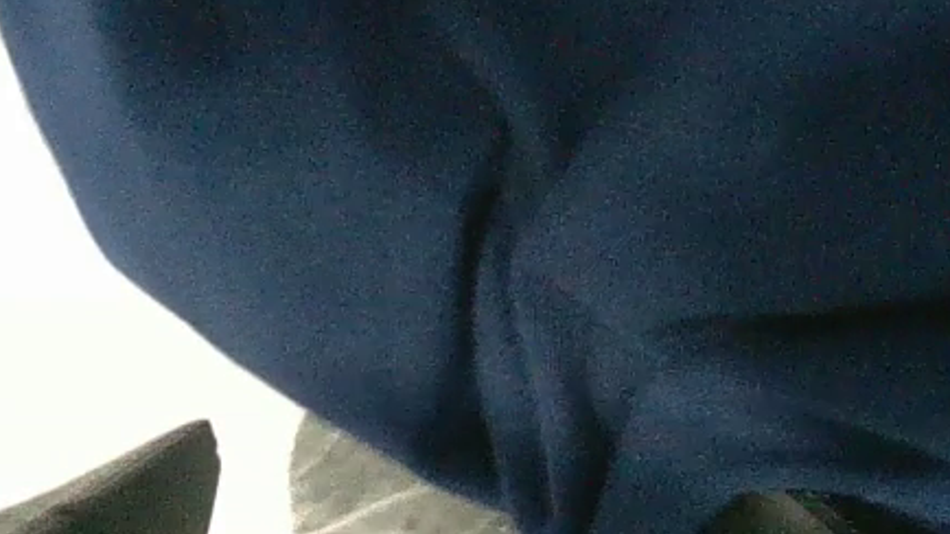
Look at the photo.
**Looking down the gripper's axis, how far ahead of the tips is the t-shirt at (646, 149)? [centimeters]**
The approach depth from the fingertips to the t-shirt at (646, 149) is about 2.8 cm.

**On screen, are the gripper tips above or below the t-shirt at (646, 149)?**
In the picture, the gripper tips are below the t-shirt at (646, 149).

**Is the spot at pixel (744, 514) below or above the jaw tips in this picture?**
In the picture, the spot at pixel (744, 514) is below the jaw tips.

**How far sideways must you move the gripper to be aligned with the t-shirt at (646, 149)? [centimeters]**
The horizontal offset in the image from the tool tip to the t-shirt at (646, 149) is 3.0 cm right.

